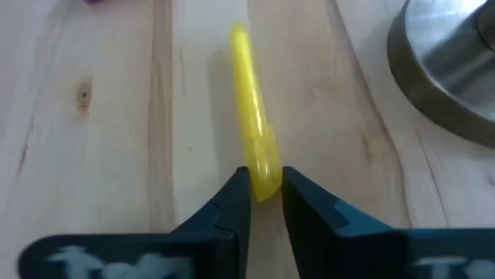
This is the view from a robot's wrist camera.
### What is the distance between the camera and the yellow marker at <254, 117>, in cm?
Looks like 9.7 cm.

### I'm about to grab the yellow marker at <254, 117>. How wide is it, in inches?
Probably around 0.4 in.

